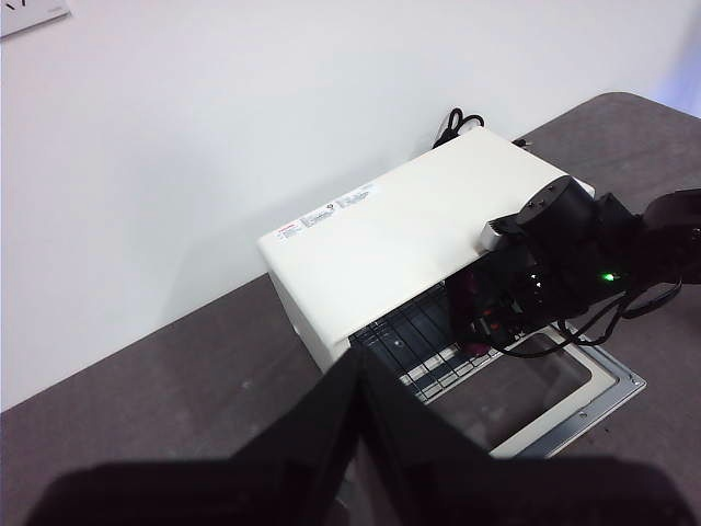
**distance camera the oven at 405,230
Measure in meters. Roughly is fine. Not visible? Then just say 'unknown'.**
0.57 m

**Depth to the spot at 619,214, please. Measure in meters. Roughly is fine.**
0.41 m

